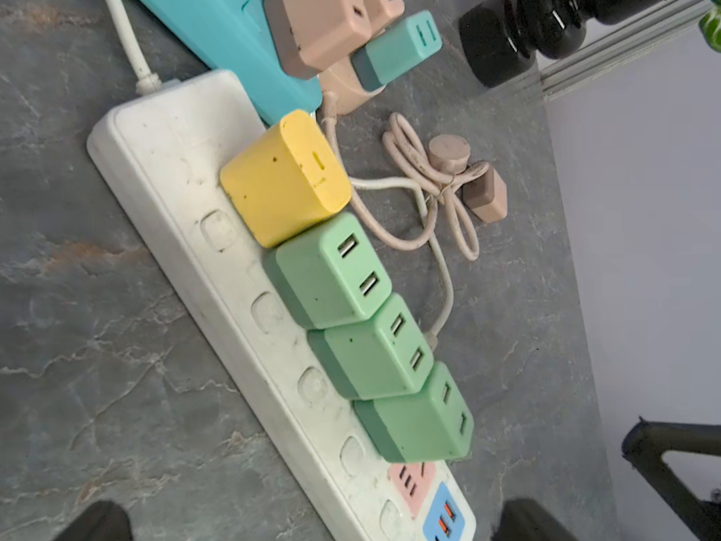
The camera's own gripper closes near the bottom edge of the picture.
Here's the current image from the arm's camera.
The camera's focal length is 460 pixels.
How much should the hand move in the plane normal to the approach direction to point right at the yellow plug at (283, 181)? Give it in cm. Left 0.9 cm, up 3.2 cm.
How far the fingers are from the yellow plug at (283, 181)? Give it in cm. 12.5 cm.
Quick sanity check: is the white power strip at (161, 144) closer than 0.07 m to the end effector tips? Nope.
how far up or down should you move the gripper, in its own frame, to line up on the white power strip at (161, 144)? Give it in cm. Up 4.4 cm.
